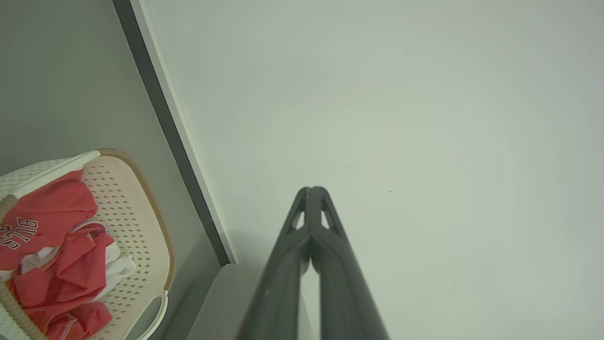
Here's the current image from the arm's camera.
Distance, the spot at (131, 290) to the spot at (109, 5)? [centimeters] Leave out the unit.
59.3
Tell me the distance between the camera and the spot at (325, 56). [centimeters] Leave out the unit.
57.8
In this picture, how far from the camera is the spot at (131, 290)? [centimeters] Leave out the unit.
49.1
